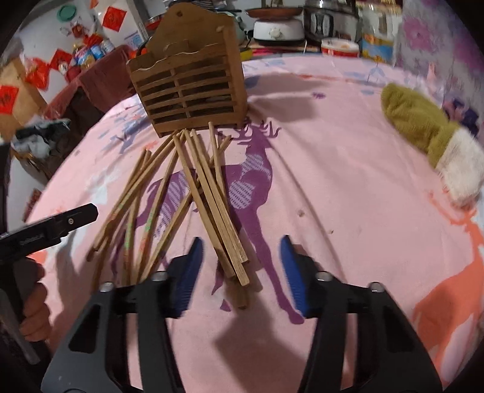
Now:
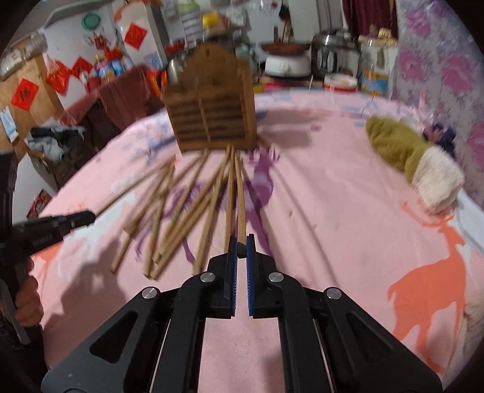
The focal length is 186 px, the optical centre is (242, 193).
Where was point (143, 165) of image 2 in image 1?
[117, 155]
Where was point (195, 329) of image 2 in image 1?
on the gripper
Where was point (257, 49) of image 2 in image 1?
[243, 16]
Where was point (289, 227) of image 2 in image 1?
[298, 233]
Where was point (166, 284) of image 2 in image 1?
hidden
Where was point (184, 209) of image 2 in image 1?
[161, 210]
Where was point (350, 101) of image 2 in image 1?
[352, 67]
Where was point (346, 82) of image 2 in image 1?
[346, 46]
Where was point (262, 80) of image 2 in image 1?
[251, 47]
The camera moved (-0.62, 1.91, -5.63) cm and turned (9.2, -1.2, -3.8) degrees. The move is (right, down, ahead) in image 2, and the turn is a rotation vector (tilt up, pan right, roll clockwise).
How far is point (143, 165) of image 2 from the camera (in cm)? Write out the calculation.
Match in image 1: (117, 155)
Lens distortion: too large to triangulate
Depth ≈ 33.4 cm
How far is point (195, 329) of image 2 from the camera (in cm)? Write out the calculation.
Match in image 1: it moves with the camera, so can't triangulate
Depth ≈ 4.5 cm
